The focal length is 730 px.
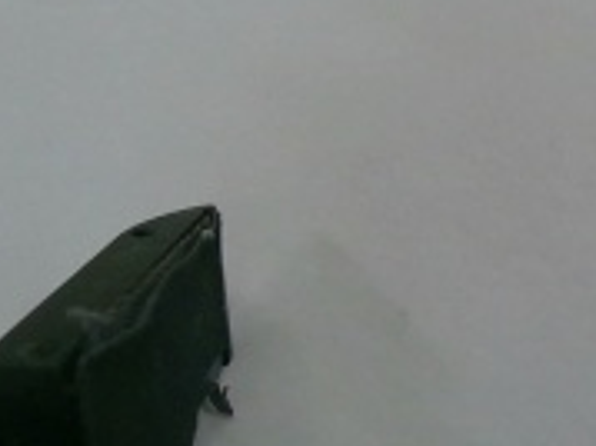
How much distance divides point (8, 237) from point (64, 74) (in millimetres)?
32

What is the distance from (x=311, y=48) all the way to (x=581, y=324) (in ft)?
0.222

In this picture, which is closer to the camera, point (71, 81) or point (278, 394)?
point (278, 394)

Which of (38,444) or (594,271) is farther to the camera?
(594,271)

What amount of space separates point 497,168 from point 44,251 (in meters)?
0.071

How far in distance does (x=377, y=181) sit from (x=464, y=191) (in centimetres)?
1.4

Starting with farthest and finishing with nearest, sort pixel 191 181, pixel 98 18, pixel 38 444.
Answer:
pixel 98 18, pixel 191 181, pixel 38 444

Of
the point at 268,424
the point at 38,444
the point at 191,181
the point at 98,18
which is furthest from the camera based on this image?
the point at 98,18

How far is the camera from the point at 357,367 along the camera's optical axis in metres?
0.103

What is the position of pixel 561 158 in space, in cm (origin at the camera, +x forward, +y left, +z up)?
(11.2, -4.3, 1.1)

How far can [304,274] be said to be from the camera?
4.36 inches

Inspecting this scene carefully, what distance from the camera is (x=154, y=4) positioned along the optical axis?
142 millimetres

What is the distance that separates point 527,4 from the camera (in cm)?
12.8

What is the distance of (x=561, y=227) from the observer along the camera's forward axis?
0.107 metres

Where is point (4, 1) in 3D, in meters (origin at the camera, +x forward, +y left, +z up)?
(0.148, 0.053, 0.042)

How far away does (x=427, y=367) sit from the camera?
0.101 m

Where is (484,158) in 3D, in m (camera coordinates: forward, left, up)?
(0.115, -0.030, 0.011)

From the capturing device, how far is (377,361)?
0.103 meters

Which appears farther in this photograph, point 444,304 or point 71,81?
point 71,81

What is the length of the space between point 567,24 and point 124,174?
81mm

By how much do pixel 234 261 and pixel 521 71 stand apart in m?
0.058

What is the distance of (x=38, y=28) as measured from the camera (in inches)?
5.65

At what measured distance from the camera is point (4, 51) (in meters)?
0.142
